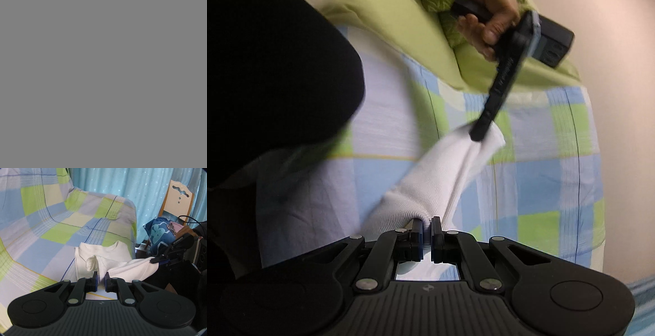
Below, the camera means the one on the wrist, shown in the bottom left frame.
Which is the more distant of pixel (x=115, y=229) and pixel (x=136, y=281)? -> That's pixel (x=115, y=229).
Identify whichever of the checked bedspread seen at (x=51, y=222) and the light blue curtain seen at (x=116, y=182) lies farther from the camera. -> It would be the light blue curtain.
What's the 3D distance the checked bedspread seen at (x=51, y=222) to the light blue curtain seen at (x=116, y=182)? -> About 68.5 cm, straight-line.
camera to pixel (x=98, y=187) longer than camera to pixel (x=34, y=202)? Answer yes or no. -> yes
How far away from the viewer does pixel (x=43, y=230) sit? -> 45.4 cm or so.
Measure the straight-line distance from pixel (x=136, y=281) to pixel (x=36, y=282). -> ~30.0 cm
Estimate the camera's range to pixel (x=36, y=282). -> It's roughly 24.8 cm from the lens.
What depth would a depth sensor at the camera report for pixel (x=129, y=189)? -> About 73.7 cm from the camera.
